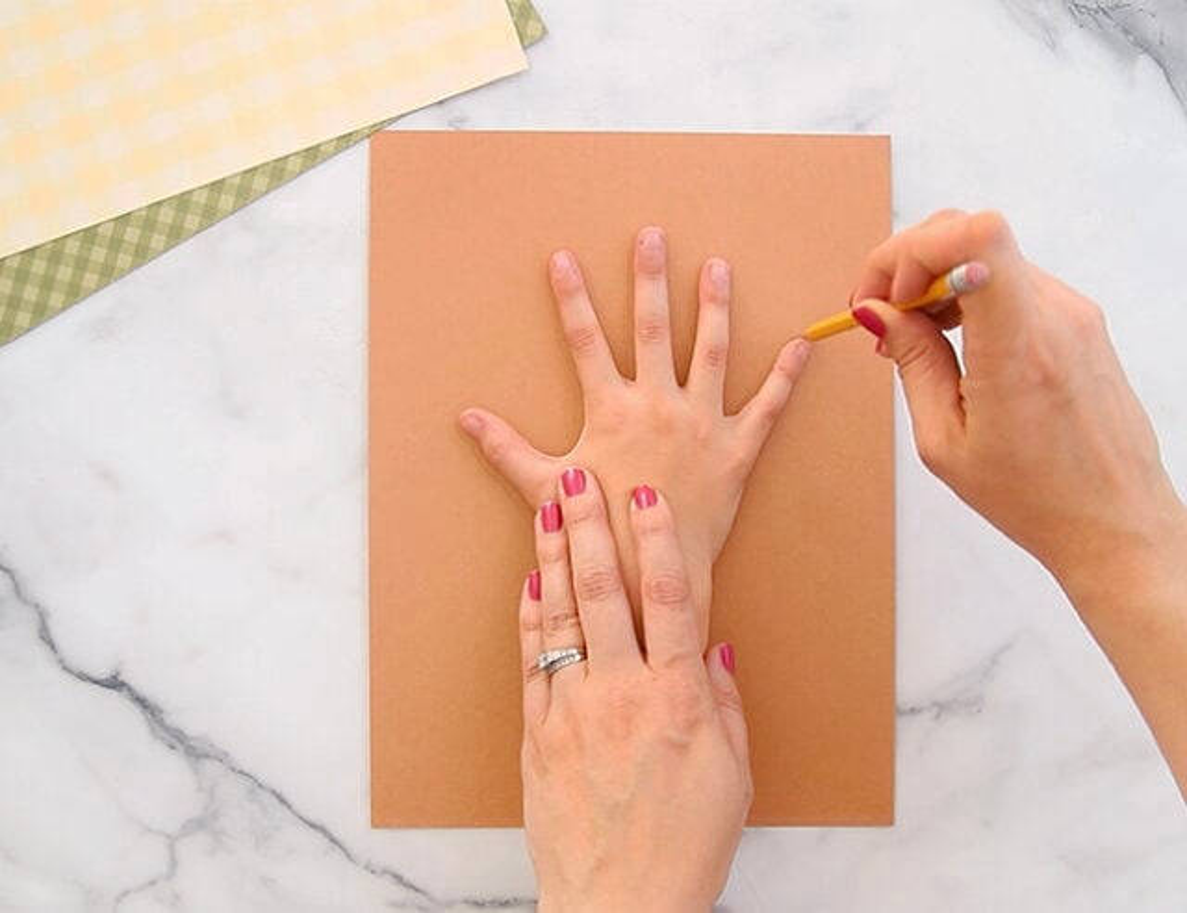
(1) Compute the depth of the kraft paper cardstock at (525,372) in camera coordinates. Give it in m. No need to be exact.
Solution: 0.81 m
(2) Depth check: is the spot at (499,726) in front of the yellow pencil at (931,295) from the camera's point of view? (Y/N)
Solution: N
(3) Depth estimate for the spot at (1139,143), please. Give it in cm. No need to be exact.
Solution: 82 cm
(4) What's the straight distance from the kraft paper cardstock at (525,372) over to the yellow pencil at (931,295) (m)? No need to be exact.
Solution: 0.19 m
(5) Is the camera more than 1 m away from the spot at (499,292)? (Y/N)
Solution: N
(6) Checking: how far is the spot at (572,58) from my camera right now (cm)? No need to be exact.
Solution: 82 cm
